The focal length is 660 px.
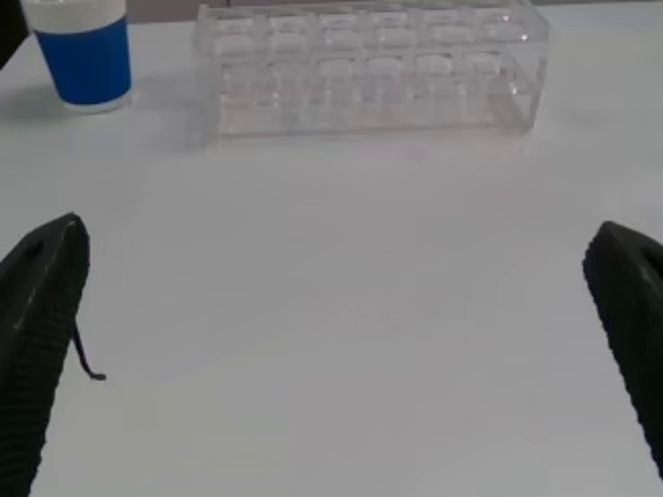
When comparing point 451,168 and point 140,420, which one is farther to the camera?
point 451,168

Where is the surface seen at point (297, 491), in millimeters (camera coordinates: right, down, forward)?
(-14, 100, 268)

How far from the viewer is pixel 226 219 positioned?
406 millimetres

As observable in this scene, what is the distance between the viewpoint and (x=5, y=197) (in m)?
0.423

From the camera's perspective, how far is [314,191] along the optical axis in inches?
16.94

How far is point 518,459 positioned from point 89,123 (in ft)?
1.280

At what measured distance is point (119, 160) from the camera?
457 millimetres

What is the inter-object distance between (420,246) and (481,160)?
0.338 feet

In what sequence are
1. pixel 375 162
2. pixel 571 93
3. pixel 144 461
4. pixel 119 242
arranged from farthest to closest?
pixel 571 93 > pixel 375 162 > pixel 119 242 > pixel 144 461

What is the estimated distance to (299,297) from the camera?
13.92 inches

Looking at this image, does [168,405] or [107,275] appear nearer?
[168,405]

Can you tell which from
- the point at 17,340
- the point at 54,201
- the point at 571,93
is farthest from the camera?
the point at 571,93

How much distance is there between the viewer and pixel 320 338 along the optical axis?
0.331 m

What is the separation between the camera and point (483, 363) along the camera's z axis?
322 mm

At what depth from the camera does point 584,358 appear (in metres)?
0.325

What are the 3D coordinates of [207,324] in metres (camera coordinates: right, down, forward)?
(-0.064, 0.039, 0.338)

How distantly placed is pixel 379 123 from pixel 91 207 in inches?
8.31

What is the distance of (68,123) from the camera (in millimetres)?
500

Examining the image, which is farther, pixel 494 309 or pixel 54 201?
pixel 54 201

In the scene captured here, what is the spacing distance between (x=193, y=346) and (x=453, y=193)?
19.7 cm

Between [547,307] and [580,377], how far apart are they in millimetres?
45

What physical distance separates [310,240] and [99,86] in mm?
230

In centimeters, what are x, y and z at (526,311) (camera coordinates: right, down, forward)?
(9.9, 3.3, 34.8)
